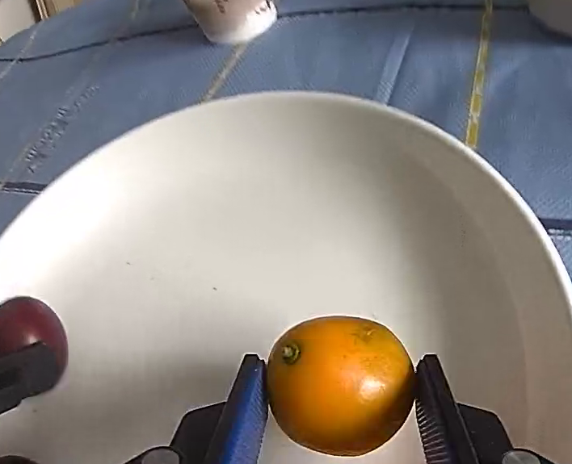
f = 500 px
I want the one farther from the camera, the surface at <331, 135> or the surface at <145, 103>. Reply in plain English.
the surface at <145, 103>

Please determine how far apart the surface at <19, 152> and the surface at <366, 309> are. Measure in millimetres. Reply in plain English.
About 305 millimeters.

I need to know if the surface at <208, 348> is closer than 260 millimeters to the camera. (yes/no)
Yes

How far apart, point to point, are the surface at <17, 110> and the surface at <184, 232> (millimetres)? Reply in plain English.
Looks like 285 millimeters.

